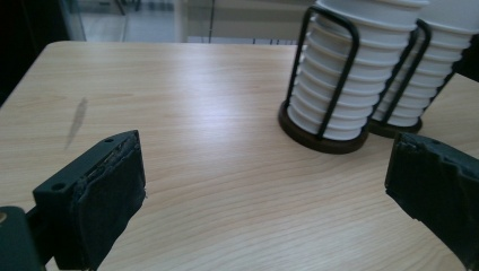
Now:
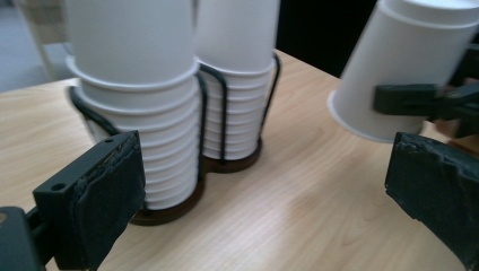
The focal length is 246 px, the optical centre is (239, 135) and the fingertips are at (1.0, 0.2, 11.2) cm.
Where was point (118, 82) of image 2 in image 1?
out of view
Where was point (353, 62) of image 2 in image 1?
out of view
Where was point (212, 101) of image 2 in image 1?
[409, 57]
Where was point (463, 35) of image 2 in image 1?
out of view
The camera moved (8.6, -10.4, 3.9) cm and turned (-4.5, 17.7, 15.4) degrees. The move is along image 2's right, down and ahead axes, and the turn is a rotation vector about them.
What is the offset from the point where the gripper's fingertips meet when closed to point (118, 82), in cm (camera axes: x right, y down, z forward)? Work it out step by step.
Same point in image 1: out of view, so can't triangulate
Depth by eye ~ 15.0 cm
Right of the camera = (x - centre x) * depth / focal length = (118 - 239) * 15.0 / 246 = -7.4 cm
Down from the camera = (y - centre y) * depth / focal length = (82 - 135) * 15.0 / 246 = -3.2 cm
Offset = (right, down, depth) - fingertips = (-7.4, -3.2, 15.0) - (1.0, 0.2, 11.2) = (-8.4, -3.4, 3.8) cm
Between the fingers? no
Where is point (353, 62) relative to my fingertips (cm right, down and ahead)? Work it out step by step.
Same point in image 1: out of view, so can't triangulate
Depth by eye ~ 21.3 cm
Right of the camera = (x - centre x) * depth / focal length = (353 - 239) * 21.3 / 246 = 9.9 cm
Down from the camera = (y - centre y) * depth / focal length = (62 - 135) * 21.3 / 246 = -6.3 cm
Offset = (right, down, depth) - fingertips = (9.9, -6.3, 21.3) - (1.0, 0.2, 11.2) = (8.9, -6.5, 10.1) cm
Between the fingers? no
